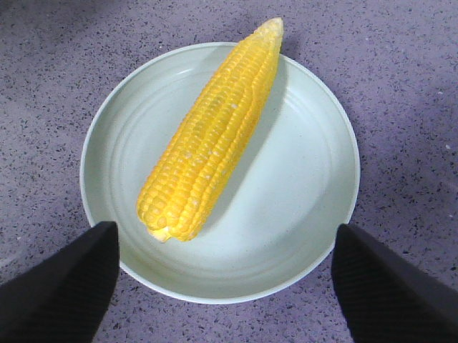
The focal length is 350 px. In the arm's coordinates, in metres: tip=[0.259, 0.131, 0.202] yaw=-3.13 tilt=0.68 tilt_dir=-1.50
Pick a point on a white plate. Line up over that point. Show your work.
White plate: at (268, 232)
Going straight down, the gripper lands at: (231, 259)
Gap right in the picture ≈ 0.025 m
Gap up in the picture ≈ 0.019 m
Picture right, in the arm's axes = (cos(yaw), sin(yaw)) = (cos(-3.13), sin(-3.13)) = (-1.000, -0.012)
Picture up, in the arm's axes = (-sin(yaw), cos(yaw)) = (0.012, -1.000)
Move = gap right · picture right + gap up · picture up = 0.025 · (-1.000, -0.012) + 0.019 · (0.012, -1.000) = (-0.025, -0.019) m
Target = tip + move = (0.259, 0.131) + (-0.025, -0.019) = (0.234, 0.112) m
Distance to move = √((-0.025)² + (-0.019)²) = 0.031 m
Lined up before the move (within 0.02 m)? 0.031 ≥ 0.02, so no
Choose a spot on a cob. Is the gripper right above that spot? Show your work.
Cob: at (182, 189)
Going straight down, the gripper lands at: (231, 259)
Gap right in the picture ≈ -0.031 m
Gap up in the picture ≈ 0.039 m
Picture right, in the arm's axes = (cos(yaw), sin(yaw)) = (cos(-3.13), sin(-3.13)) = (-1.000, -0.012)
Picture up, in the arm's axes = (-sin(yaw), cos(yaw)) = (0.012, -1.000)
Move = gap right · picture right + gap up · picture up = -0.031 · (-1.000, -0.012) + 0.039 · (0.012, -1.000) = (0.031, -0.039) m
Target = tip + move = (0.259, 0.131) + (0.031, -0.039) = (0.290, 0.092) m
Distance to move = √(0.031² + (-0.039)²) = 0.050 m
Lined up (within 0.02 m)? 0.050 ≥ 0.02, so no
